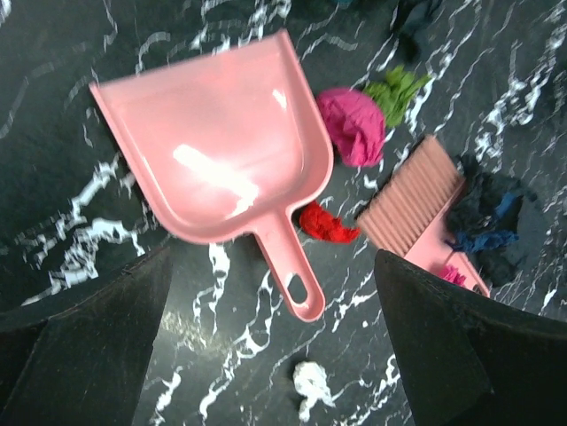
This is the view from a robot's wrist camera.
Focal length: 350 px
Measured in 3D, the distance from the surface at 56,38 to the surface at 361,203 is 10.2 inches.
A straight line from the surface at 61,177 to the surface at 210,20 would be 5.9 inches long.
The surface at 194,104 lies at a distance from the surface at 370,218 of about 7.0 inches.
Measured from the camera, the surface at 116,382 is 3.9 inches away.
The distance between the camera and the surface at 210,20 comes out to 9.9 inches.
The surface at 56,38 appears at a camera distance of 8.5 inches.
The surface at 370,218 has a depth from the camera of 12.3 inches.
